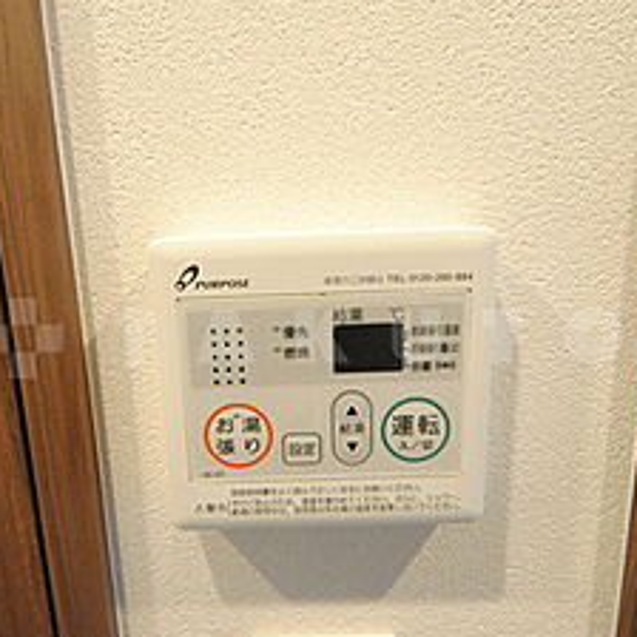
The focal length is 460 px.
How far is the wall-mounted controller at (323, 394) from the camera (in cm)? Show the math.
Edge pixels: (164, 377), (491, 377)
True size ≈ 13.6 cm
Apparent size = 491 - 164 = 327 px
Depth = focal length × true size / apparent size = 460 × 13.6 / 327 = 19.1 cm
